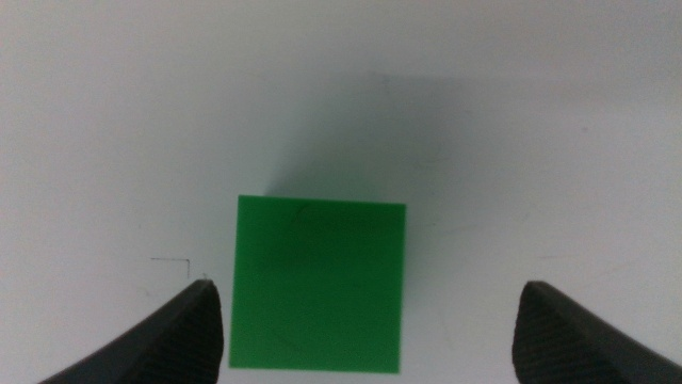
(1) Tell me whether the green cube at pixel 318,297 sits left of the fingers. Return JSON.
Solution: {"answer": true}
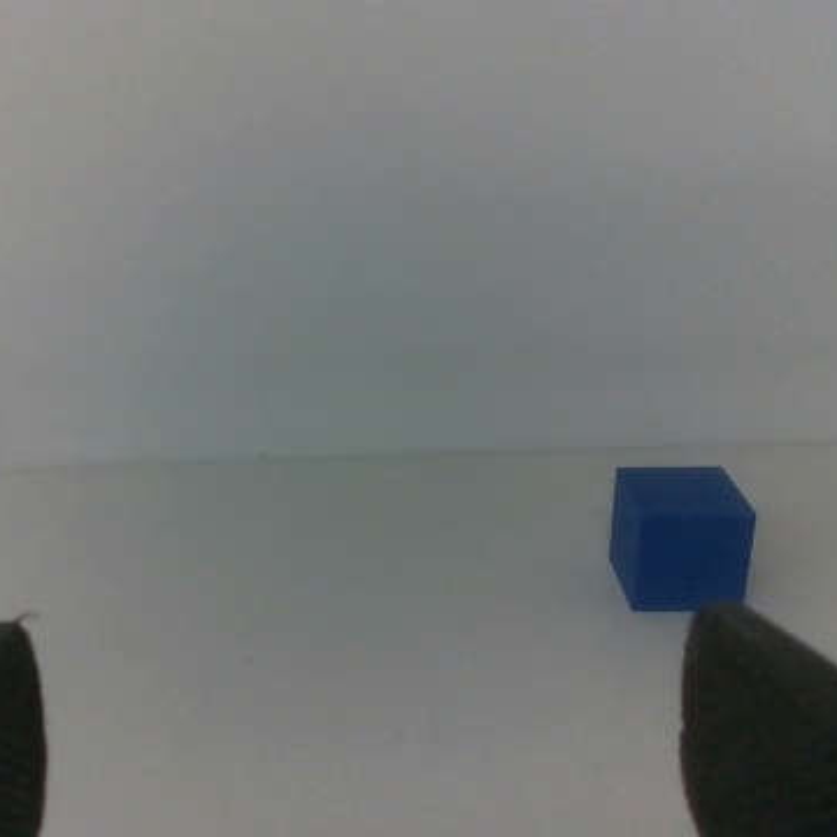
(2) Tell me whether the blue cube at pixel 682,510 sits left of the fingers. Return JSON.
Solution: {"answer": false}
